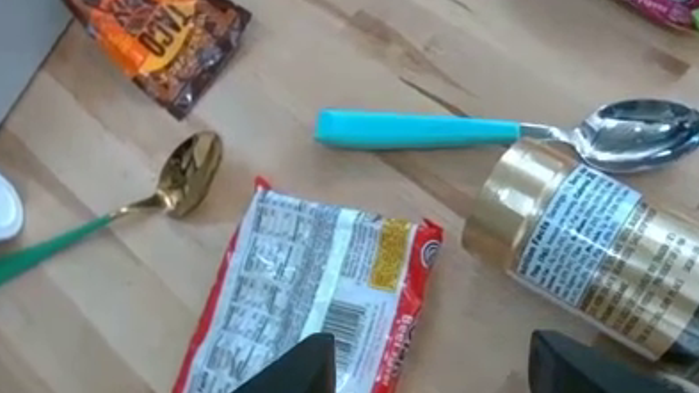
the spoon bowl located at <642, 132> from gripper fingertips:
21.2 centimetres
